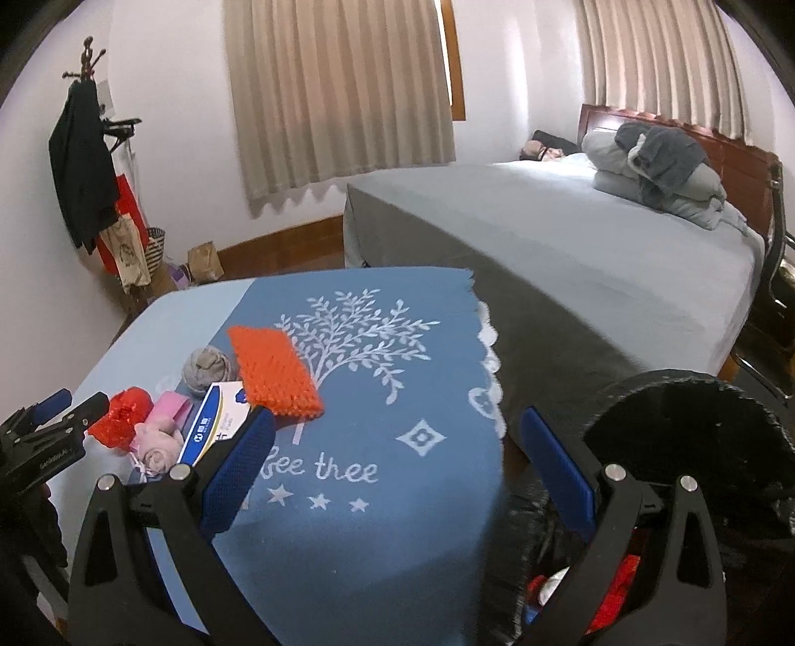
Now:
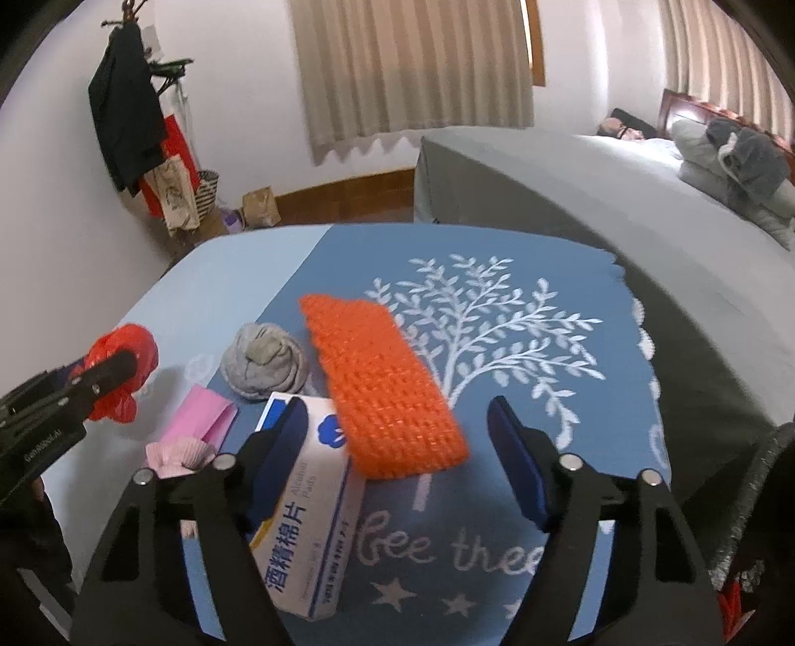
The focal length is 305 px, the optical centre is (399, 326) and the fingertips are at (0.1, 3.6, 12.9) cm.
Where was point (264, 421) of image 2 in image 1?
[207, 397]
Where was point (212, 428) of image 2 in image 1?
[178, 412]
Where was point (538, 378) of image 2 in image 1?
[380, 364]
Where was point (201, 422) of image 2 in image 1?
[171, 409]
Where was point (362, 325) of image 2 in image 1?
[266, 343]
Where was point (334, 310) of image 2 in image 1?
[249, 335]
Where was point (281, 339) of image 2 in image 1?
[217, 354]
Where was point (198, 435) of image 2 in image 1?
[170, 415]
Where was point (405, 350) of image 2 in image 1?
[292, 356]
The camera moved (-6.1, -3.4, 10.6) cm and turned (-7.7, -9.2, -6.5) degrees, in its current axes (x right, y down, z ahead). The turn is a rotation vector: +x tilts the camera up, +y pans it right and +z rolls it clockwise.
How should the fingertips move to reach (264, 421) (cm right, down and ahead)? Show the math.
Match in image 1: (207, 397)
Lens distortion: noticeable, but triangulation still works here
With the camera's turn undone = (207, 397) rotated by (7.7, 9.2, 6.5) degrees = (268, 334)
Parallax in y = 334 - 421 = -87 px
Pixels from centre = 334 - 326 = 8 px
Depth = (focal length * move down - pixels from centre * move ahead) / parallax = (305 * (-3.4) - 8 * 10.6) / (-87) = (-1037 - 84.8) / (-87) = -1121.8 / (-87) = 12.9 cm
Right of the camera ≈ -6.4 cm
Down from the camera ≈ 4.5 cm
Offset = (right, down, depth) - fingertips = (-6.4, 4.5, 12.9) - (0.1, 3.6, 12.9) = (-6.5, 0.9, 0.0) cm
If I closed now, would that point be between the fingertips? no
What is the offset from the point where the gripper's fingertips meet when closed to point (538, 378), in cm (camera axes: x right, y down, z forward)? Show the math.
Match in image 1: (380, 364)
Lens distortion: too large to triangulate
Depth ≈ 17.2 cm
Right of the camera ≈ 8.6 cm
Down from the camera ≈ 3.2 cm
Offset = (right, down, depth) - fingertips = (8.6, 3.2, 17.2) - (0.1, 3.6, 12.9) = (8.5, -0.4, 4.3) cm
If I closed now, would that point be between the fingertips? no
